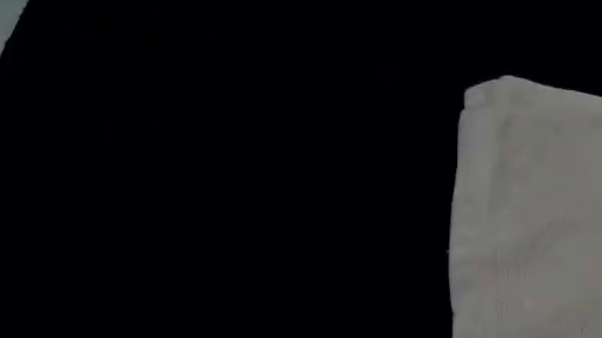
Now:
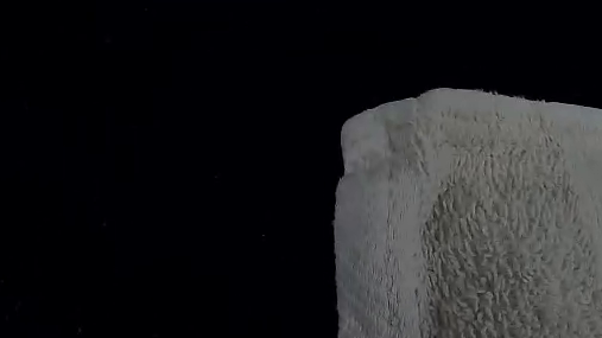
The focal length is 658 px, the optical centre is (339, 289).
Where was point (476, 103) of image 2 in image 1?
[524, 87]
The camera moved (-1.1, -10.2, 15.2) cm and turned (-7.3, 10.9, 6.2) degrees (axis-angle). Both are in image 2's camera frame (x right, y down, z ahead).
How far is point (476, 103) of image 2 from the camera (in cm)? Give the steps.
In image 1: (524, 87)
Lens distortion: too large to triangulate
Depth ~ 14.8 cm
